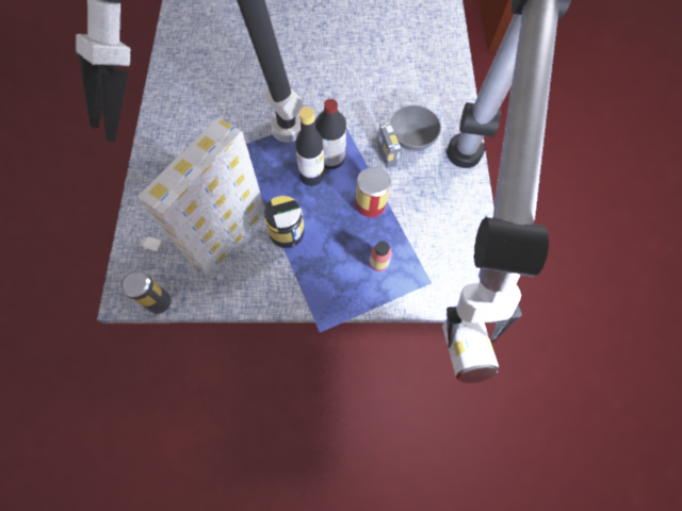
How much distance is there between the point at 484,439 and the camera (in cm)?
150.3

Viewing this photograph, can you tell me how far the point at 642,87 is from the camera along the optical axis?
2092mm

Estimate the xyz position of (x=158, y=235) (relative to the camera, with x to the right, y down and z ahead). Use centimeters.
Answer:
(-42.4, -4.6, 104.2)

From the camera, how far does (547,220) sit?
181.9cm

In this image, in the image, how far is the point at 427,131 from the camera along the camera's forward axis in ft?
3.783

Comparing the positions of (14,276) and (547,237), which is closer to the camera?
(547,237)

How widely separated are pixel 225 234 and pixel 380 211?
35.8 centimetres

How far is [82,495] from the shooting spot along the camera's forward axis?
1.420m

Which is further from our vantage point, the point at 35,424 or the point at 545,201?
the point at 545,201

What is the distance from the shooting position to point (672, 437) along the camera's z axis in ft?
4.974

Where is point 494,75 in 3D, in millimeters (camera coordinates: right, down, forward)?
(295, -346, 860)

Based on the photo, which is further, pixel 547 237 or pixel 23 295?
pixel 23 295

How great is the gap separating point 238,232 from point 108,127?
13.44 inches

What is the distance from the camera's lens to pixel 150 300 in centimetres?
89.4

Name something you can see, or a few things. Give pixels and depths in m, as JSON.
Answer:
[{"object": "box", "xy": [207, 196], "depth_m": 0.815}, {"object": "bottle", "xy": [380, 256], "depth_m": 0.947}]

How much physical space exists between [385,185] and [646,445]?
4.360ft

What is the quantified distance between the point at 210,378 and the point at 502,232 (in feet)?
4.217

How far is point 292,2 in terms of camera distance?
1336 millimetres
